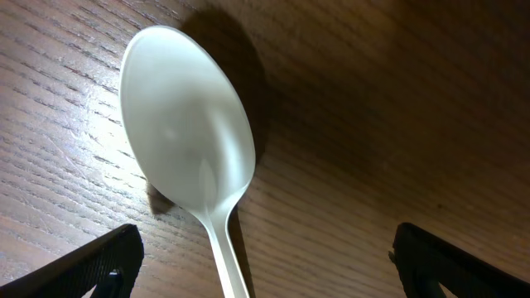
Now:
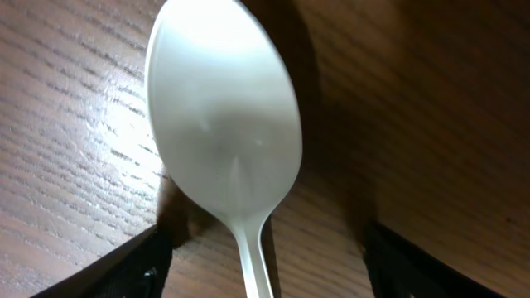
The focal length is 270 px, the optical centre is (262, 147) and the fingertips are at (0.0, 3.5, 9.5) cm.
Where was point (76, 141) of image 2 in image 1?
[62, 148]
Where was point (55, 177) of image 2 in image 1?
[44, 180]
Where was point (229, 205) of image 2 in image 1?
[198, 200]
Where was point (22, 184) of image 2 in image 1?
[14, 187]
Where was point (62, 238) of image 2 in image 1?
[52, 234]
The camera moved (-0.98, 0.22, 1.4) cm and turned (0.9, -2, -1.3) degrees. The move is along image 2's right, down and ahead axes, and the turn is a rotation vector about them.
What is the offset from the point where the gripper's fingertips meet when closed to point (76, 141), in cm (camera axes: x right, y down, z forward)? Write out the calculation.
In image 1: (62, 148)
Lens distortion: small
Without the rotation = (62, 148) rotated by (-0.9, 2, 1.3) degrees = (76, 148)
Disparity in y = 148 - 141 = 7 px, too small to triangulate
Depth by eye ≈ 8.1 cm
Right of the camera = (x - centre x) × depth / focal length = (76 - 262) × 8.1 / 270 = -5.6 cm
Down from the camera = (y - centre y) × depth / focal length = (141 - 147) × 8.1 / 270 = -0.2 cm
Offset = (right, down, depth) - fingertips = (-5.6, -0.2, 8.1) - (0.0, 3.5, 9.5) = (-5.6, -3.7, -1.4) cm
Would closing now pinch that exact spot? no
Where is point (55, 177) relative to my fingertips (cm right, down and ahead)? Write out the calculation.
In image 1: (44, 180)
Lens distortion: small
Without the rotation = (44, 180) rotated by (-0.9, 2, 1.3) degrees = (58, 179)
Disparity in x = 58 - 55 = 3 px, too small to triangulate
Depth by eye ≈ 8.7 cm
Right of the camera = (x - centre x) × depth / focal length = (55 - 262) × 8.7 / 270 = -6.7 cm
Down from the camera = (y - centre y) × depth / focal length = (177 - 147) × 8.7 / 270 = 1.0 cm
Offset = (right, down, depth) - fingertips = (-6.7, 1.0, 8.7) - (0.0, 3.5, 9.5) = (-6.7, -2.5, -0.8) cm
Would closing now pinch that exact spot? no
